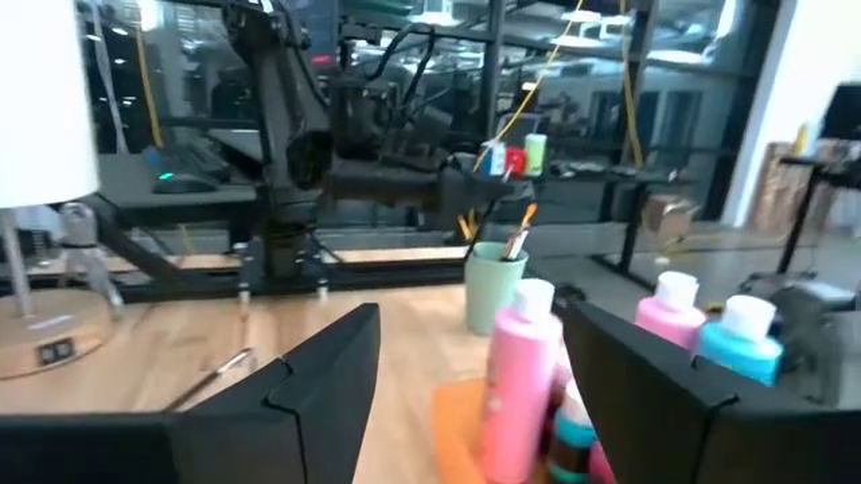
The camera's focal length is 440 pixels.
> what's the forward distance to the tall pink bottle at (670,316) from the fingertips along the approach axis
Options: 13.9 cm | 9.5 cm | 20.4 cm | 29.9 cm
20.4 cm
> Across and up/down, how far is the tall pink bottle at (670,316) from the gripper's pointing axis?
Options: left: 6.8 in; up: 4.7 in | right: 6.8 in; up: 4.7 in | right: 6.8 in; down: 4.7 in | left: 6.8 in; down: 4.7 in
right: 6.8 in; down: 4.7 in
